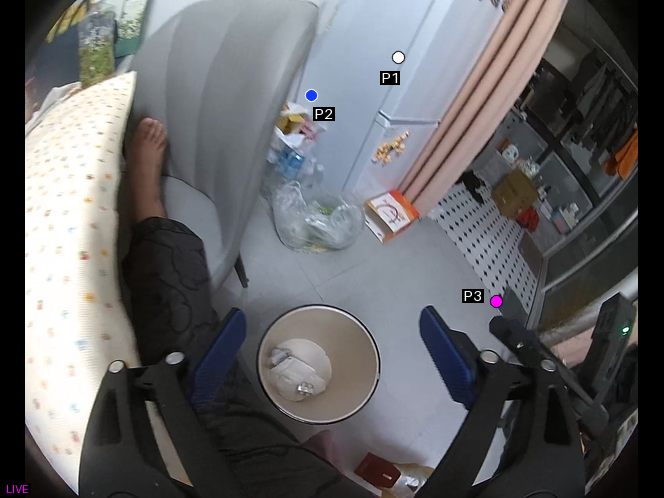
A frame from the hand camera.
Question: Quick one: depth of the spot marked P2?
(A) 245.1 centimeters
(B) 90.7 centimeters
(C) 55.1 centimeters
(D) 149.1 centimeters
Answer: (B) 90.7 centimeters

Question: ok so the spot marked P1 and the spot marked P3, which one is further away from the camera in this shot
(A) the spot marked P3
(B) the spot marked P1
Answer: (A) the spot marked P3

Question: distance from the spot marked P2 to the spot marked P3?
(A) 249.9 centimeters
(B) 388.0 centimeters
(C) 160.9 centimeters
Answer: (C) 160.9 centimeters

